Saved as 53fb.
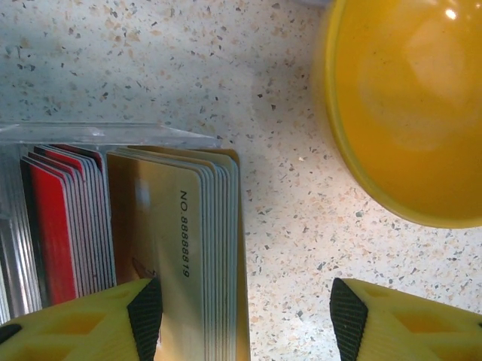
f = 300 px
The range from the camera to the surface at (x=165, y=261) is nine centimetres.
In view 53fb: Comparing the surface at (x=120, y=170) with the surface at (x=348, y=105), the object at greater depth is the surface at (x=348, y=105).
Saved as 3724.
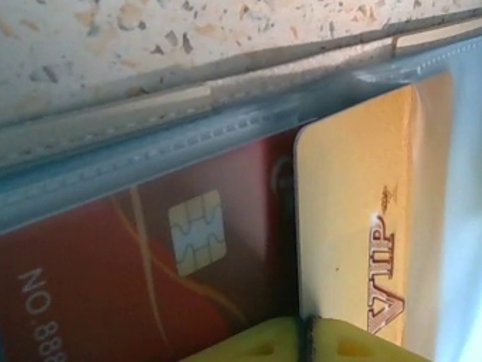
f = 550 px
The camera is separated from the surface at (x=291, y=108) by nine centimetres.
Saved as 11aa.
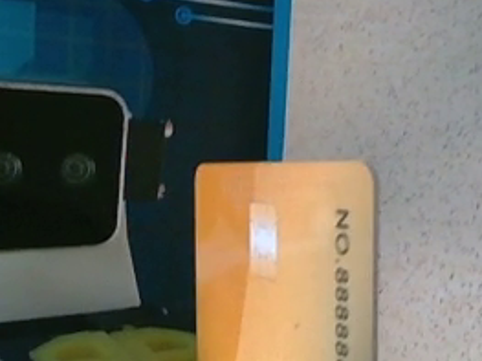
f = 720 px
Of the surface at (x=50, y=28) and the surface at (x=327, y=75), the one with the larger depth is the surface at (x=50, y=28).
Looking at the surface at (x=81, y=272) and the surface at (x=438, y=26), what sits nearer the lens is the surface at (x=81, y=272).
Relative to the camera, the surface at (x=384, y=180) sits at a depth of fifty-two centimetres.
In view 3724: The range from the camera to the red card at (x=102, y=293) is seven centimetres.
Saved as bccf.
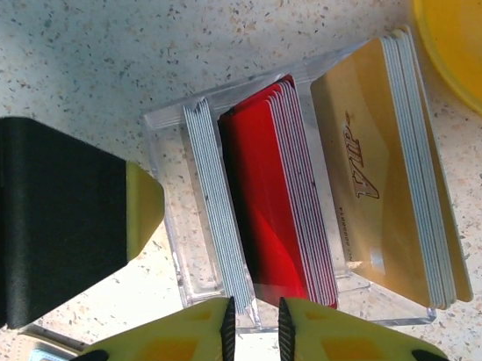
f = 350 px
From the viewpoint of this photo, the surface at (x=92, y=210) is eleven centimetres away.
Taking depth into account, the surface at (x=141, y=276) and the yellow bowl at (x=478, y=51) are twenty-one centimetres apart.
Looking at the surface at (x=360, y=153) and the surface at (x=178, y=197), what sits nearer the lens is the surface at (x=360, y=153).
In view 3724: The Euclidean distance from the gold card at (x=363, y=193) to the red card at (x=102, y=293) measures five centimetres.
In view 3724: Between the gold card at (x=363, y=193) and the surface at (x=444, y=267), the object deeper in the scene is the surface at (x=444, y=267).
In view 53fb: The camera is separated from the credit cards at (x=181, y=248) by eight centimetres.
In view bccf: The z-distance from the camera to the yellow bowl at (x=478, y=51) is sixteen centimetres.
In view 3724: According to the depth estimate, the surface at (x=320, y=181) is nine centimetres from the camera.
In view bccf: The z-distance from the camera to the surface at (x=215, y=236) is fourteen centimetres.
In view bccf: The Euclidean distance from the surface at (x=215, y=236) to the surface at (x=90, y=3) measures sixteen centimetres.
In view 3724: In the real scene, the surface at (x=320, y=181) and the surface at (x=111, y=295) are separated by four centimetres, point to point.
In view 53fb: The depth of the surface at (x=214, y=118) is fourteen centimetres.
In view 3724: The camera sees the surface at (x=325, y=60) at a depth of ten centimetres.
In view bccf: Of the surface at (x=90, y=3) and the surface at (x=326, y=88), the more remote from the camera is the surface at (x=90, y=3).
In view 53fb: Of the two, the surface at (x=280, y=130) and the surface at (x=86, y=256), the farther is the surface at (x=280, y=130).
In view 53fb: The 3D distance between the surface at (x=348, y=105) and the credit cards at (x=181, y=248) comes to ten centimetres.
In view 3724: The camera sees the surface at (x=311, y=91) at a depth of ten centimetres.
